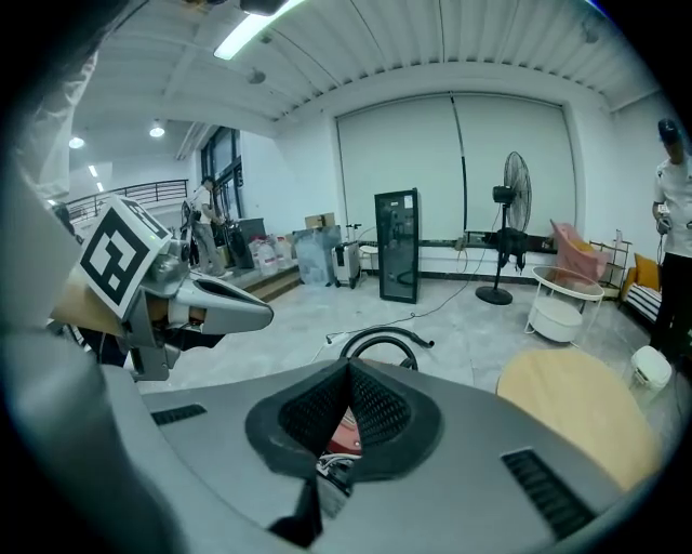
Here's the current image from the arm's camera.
depth from camera for the vacuum cleaner @ (345, 268)
[m] Just the number.
Answer: 2.03
What is the depth value of point (438, 341) in m? Just the number.
Answer: 1.04
Let me know the depth of point (484, 260). [m] Just the number.
Answer: 1.72
